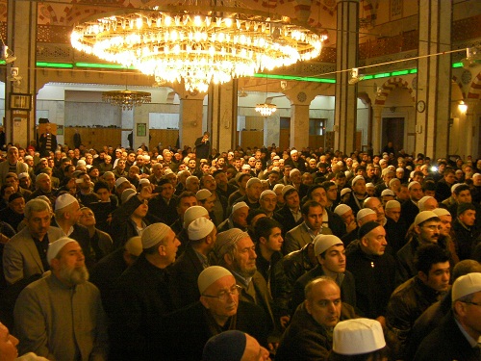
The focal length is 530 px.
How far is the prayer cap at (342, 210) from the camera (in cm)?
505.0
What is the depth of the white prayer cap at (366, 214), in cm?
480.0
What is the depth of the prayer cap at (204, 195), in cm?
575.0
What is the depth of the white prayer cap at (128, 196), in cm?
600.0
